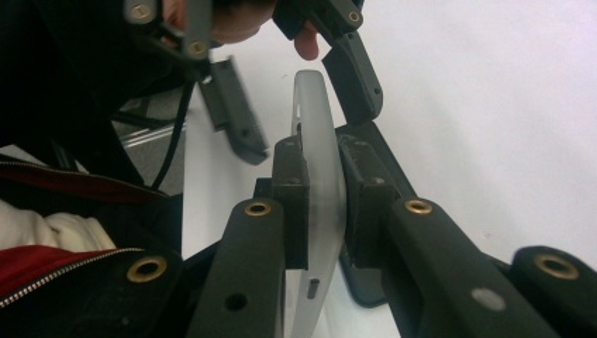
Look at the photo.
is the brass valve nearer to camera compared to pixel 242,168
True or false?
no brass valve in view
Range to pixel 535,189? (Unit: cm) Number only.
23.8
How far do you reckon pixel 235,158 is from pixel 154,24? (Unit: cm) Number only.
21.5
